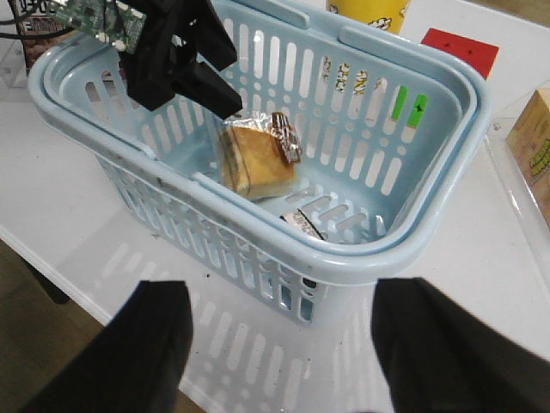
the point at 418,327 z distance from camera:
9.0 centimeters
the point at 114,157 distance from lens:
28.1 centimeters
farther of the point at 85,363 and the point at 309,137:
The point at 309,137
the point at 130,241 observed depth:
44.7 centimeters
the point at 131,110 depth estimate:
41.4 centimeters
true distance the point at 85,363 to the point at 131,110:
36.7 centimeters
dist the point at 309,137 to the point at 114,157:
23.9 centimeters
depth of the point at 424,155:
38.3 centimeters
